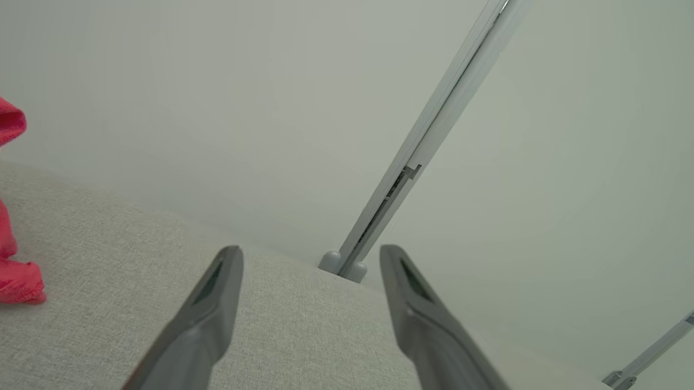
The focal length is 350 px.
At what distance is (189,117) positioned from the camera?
2.173 ft

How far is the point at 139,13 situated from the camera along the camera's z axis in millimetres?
589

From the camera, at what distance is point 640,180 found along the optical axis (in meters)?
0.833

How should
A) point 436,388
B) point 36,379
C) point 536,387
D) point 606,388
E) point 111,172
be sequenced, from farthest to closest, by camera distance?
point 111,172 > point 606,388 > point 536,387 > point 36,379 > point 436,388

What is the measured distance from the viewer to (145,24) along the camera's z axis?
1.958ft

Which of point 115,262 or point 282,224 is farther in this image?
point 282,224

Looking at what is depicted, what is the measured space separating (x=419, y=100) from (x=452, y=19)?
146 mm

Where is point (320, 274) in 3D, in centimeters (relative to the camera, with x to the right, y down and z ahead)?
(-3.5, 10.7, 45.7)

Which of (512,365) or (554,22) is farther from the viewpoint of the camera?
(554,22)

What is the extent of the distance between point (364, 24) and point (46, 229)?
577mm

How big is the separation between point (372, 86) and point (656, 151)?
0.662 metres

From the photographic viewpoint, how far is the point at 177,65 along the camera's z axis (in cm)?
62.7

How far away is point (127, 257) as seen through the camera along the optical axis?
0.964 feet

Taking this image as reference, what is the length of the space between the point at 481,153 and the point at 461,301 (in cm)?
39.7

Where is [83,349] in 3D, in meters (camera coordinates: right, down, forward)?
(-0.171, 0.100, 0.199)

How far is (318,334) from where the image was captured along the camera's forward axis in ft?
1.069

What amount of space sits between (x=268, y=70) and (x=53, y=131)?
442 millimetres

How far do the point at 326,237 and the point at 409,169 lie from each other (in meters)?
0.239

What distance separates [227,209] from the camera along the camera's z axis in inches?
29.15

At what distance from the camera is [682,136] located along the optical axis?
80.4 centimetres

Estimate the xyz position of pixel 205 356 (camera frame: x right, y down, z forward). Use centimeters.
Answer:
(-3.1, 3.6, 7.1)

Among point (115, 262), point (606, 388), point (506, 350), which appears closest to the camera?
point (115, 262)
